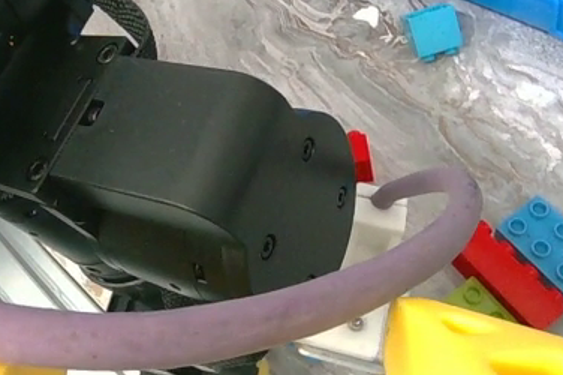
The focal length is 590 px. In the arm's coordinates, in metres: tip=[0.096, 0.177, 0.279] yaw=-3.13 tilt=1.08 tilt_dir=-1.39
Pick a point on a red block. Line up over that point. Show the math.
Red block: pixel (488, 258)
Where the gripper would land: (222, 330)
Gap right in the image ~ 0.076 m
Gap up in the image ~ 0.086 m
Image right, in the arm's axes = (cos(yaw), sin(yaw)) = (cos(-3.13), sin(-3.13)) = (-1.000, -0.012)
Image up, in the arm's axes = (-sin(yaw), cos(yaw)) = (0.012, -1.000)
Move = gap right * image right + gap up * image up = 0.076 * (-1.000, -0.012) + 0.086 * (0.012, -1.000) = (-0.075, -0.087) m
Goal = tip + move = (0.096, 0.177) + (-0.075, -0.087) = (0.021, 0.090) m
Length of the move = sqrt((-0.075)**2 + (-0.087)**2) = 0.115 m
Lined up to begin with (within 0.02 m)? 0.115 >= 0.02, so no
